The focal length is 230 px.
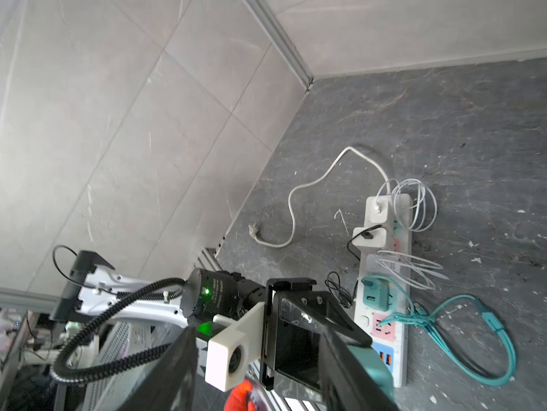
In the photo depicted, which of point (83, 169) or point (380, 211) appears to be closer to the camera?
point (380, 211)

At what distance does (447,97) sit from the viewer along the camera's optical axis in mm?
507

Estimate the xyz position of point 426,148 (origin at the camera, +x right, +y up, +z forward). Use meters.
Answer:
(0.312, 0.109, 0.493)

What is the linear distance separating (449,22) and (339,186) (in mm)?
370

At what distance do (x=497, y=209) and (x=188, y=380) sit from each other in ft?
1.61

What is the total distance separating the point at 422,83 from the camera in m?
0.56

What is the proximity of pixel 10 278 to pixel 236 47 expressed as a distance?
884mm

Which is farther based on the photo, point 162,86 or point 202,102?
point 202,102

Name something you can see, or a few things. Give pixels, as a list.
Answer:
- plug (372, 374)
- power strip (363, 320)

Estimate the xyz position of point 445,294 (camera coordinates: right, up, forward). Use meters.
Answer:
(0.272, -0.132, 0.384)

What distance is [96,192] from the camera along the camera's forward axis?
0.62 metres

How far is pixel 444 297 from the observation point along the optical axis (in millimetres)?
383

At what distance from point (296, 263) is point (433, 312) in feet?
0.94

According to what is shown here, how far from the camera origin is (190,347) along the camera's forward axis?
0.290 feet

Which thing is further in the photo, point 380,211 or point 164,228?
point 164,228

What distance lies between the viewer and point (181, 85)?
66.2 centimetres

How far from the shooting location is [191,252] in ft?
2.81

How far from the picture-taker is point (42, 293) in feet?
2.01
